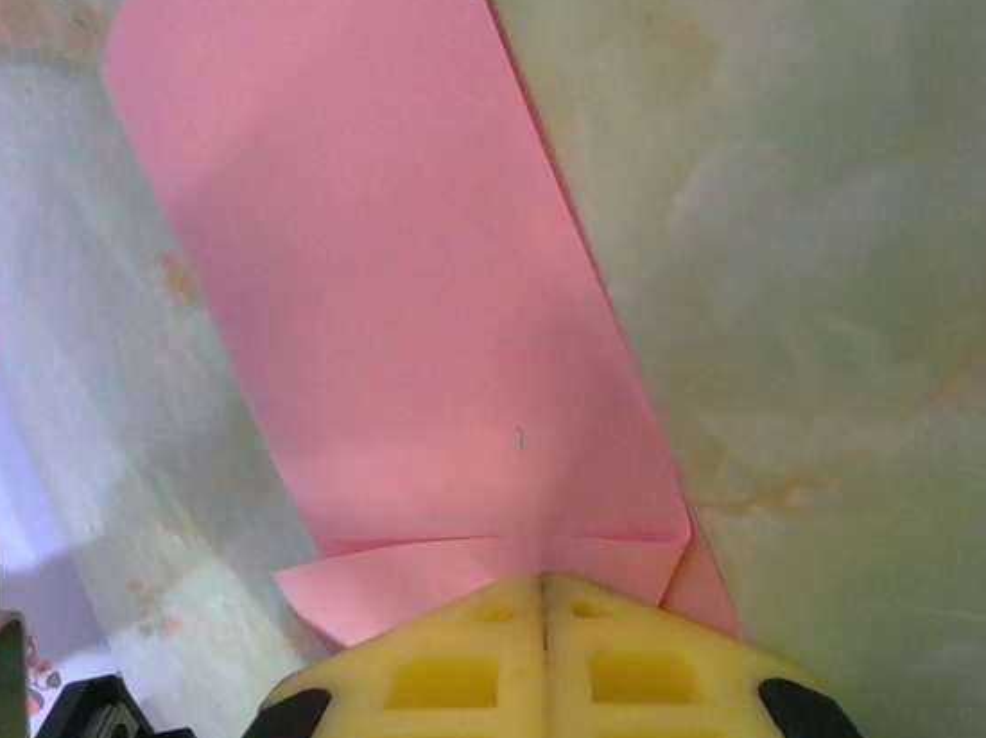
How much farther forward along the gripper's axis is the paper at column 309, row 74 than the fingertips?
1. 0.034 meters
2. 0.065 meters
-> 1
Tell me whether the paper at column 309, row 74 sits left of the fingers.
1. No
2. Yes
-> 2
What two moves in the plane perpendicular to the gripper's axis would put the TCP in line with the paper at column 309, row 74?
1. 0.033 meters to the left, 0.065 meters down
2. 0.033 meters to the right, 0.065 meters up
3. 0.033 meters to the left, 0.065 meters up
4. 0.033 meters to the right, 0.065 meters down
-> 3
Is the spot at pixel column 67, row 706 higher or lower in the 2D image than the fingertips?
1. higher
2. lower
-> 2
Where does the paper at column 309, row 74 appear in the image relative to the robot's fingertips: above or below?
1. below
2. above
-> 2
